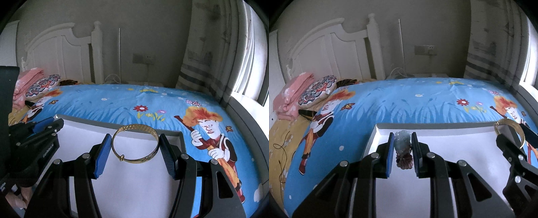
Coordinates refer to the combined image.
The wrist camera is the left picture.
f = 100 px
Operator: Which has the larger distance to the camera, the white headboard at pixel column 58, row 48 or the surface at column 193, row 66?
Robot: white headboard at pixel column 58, row 48
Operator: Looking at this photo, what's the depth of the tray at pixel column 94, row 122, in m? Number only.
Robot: 0.199
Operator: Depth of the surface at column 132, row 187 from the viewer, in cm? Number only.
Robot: 12.4
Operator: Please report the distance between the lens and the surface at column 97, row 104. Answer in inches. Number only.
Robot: 12.2
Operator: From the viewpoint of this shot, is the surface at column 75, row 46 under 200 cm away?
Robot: yes
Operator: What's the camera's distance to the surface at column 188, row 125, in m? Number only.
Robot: 0.243
